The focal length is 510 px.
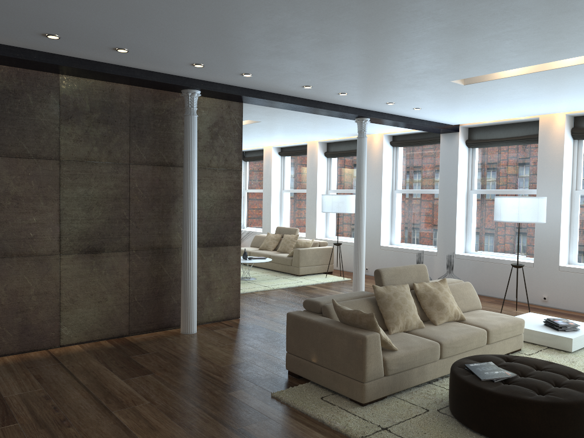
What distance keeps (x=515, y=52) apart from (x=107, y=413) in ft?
15.0

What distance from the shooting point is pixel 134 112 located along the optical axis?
5.82m

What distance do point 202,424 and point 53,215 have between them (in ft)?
9.59

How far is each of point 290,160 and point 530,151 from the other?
6483 mm

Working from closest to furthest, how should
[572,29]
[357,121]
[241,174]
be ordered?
[572,29]
[241,174]
[357,121]

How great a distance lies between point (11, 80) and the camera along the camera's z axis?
5025 millimetres

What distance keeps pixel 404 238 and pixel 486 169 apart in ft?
7.40

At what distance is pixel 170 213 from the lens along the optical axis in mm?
6156

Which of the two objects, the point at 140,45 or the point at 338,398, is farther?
the point at 140,45

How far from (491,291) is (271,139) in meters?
5.88

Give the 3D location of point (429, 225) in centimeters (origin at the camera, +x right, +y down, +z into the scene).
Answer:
(274, 13, 1009)

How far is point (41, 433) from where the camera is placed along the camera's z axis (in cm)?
349

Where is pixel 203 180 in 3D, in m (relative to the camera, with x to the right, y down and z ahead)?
(-1.13, -0.49, 6.42)

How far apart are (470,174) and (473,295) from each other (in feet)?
13.2

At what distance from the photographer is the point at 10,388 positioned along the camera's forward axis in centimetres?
428

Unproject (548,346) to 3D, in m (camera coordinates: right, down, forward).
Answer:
(2.88, 1.43, 5.67)

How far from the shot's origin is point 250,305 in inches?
302

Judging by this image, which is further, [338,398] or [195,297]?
[195,297]

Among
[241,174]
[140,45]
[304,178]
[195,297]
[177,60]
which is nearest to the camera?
[140,45]

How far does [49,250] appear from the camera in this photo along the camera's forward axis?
5.32 metres

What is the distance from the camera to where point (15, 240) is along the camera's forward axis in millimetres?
5112

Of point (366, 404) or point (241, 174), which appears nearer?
point (366, 404)

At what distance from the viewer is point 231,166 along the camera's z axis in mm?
6675
